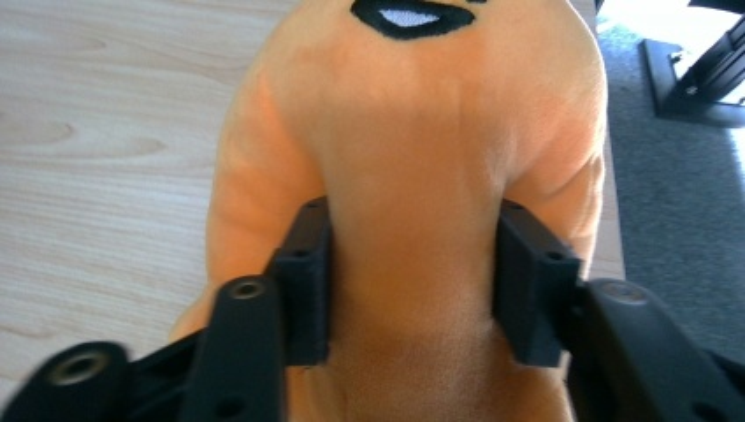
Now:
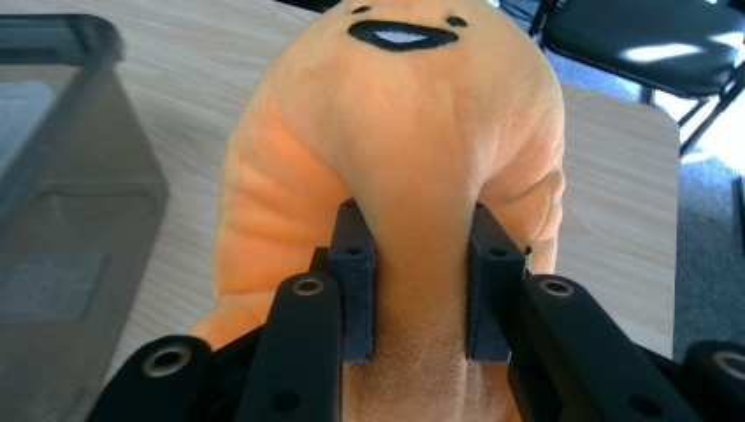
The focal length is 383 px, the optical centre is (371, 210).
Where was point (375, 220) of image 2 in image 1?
moved
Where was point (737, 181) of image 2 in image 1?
[641, 44]
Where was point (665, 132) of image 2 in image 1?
out of view
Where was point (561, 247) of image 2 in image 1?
hidden
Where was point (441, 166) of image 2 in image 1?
moved
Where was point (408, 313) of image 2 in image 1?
moved
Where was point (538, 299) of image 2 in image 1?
on the gripper
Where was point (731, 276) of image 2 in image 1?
[647, 140]
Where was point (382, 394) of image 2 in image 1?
moved
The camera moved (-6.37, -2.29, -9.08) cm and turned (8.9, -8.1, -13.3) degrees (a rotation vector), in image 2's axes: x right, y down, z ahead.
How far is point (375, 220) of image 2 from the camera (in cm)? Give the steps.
In image 1: it moved, so can't triangulate
Estimated depth ≈ 8.4 cm
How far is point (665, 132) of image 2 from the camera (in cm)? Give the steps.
In image 1: out of view, so can't triangulate
Estimated depth ≈ 35.9 cm
